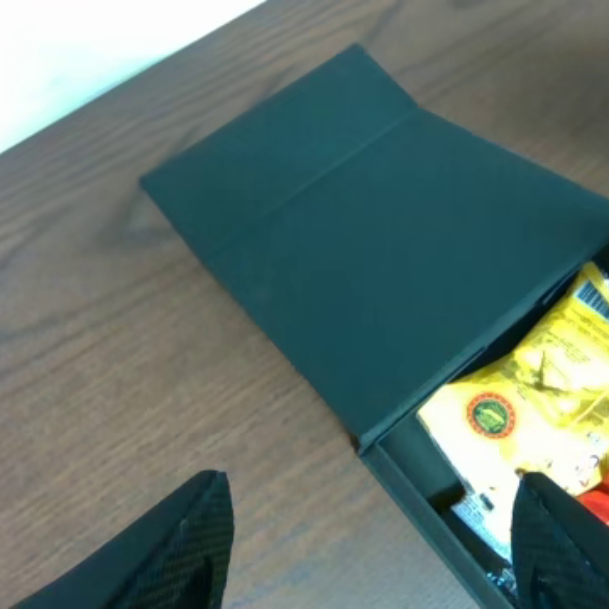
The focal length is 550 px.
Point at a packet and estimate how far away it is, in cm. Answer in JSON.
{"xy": [538, 413], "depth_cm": 30.4}
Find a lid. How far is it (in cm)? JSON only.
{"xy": [384, 234], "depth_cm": 33.9}
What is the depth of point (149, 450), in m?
0.332
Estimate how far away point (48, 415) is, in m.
0.334
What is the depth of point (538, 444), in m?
0.300
